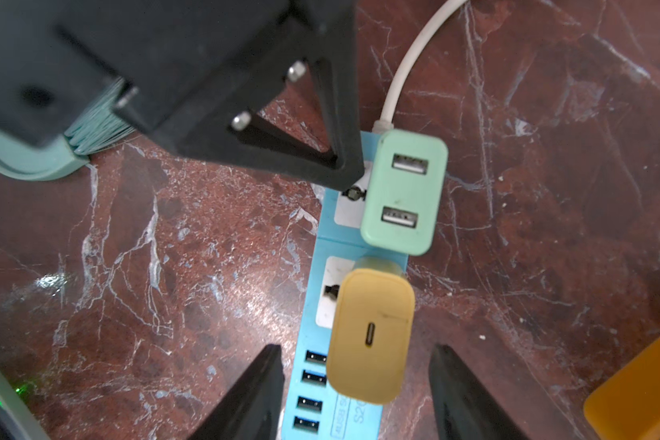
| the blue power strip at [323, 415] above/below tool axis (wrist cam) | down: 6.3 cm |
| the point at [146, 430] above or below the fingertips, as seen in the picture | below |
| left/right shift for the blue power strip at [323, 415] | left: 1.7 cm |
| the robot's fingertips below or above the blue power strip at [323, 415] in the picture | above |
